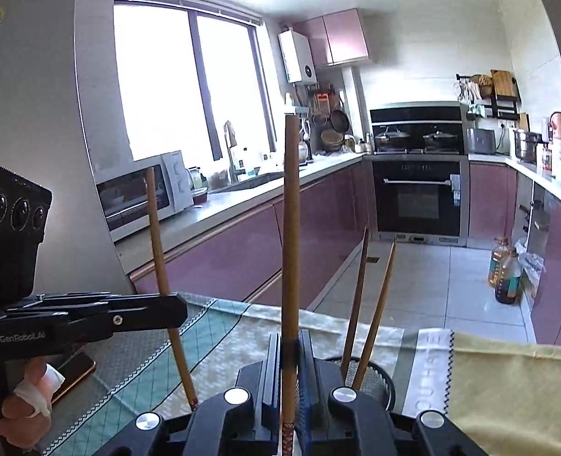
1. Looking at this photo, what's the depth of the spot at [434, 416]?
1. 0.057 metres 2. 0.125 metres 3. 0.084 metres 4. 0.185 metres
1.
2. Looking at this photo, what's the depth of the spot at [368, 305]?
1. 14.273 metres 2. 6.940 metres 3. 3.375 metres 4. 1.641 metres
4.
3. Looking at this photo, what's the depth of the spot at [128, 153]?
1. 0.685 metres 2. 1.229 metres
2.
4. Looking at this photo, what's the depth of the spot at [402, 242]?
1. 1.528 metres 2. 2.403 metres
2.
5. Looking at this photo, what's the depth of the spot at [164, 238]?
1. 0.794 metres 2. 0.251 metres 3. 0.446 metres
1.
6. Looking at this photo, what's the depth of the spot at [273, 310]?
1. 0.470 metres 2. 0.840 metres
1.
